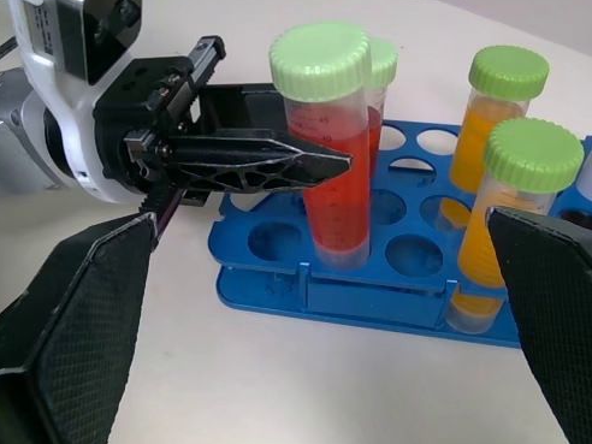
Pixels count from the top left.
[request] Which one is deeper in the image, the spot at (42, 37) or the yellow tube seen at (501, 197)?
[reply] The yellow tube seen at (501, 197)
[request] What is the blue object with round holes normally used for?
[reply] It is normally used to hold tubes upright.
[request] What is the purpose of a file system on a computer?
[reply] A file system organises how data is stored and retrieved on a storage device.
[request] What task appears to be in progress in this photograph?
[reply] Handling capped tubes in a rack
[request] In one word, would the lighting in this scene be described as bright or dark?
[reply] Bright
